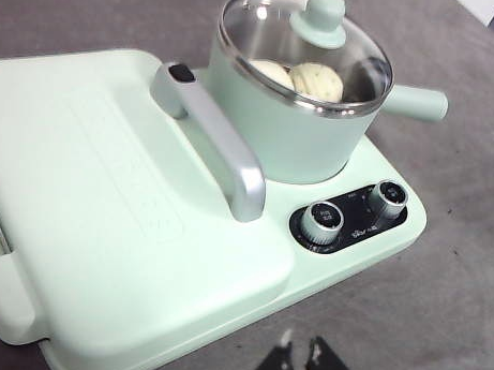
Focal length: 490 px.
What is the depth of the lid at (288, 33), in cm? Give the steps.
Physical span ≈ 15.2 cm
Opposite edges: (229, 0), (388, 91)
Span in the image = √((388 − 229)² + (91 − 0)²) = 183 px
Depth = focal length × physical span / span in the image = 490 × 15.2 / 183 = 40.7 cm
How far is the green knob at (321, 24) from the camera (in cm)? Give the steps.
Physical span ≈ 4.3 cm
Opposite edges: (306, 41), (344, 1)
Span in the image = √((344 − 306)² + (41 − 1)²) = 55 px
Depth = focal length × physical span / span in the image = 490 × 4.3 / 55 = 38.3 cm
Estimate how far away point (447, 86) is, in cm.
76.9
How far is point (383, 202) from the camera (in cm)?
43.8
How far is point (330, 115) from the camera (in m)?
0.374
